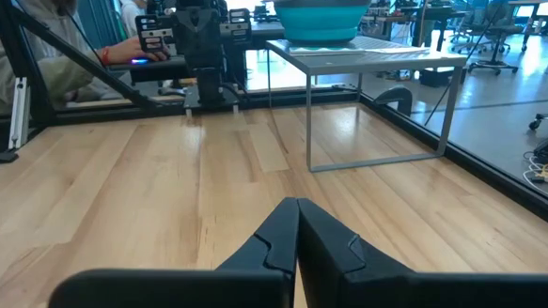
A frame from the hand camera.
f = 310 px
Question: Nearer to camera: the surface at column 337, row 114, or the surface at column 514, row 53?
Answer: the surface at column 337, row 114

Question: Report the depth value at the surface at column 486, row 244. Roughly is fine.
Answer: 0.3 m

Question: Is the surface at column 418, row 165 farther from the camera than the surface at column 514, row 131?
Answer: nope

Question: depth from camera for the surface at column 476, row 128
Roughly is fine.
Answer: 2.9 m

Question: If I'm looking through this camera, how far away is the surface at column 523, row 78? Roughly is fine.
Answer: 4.3 m

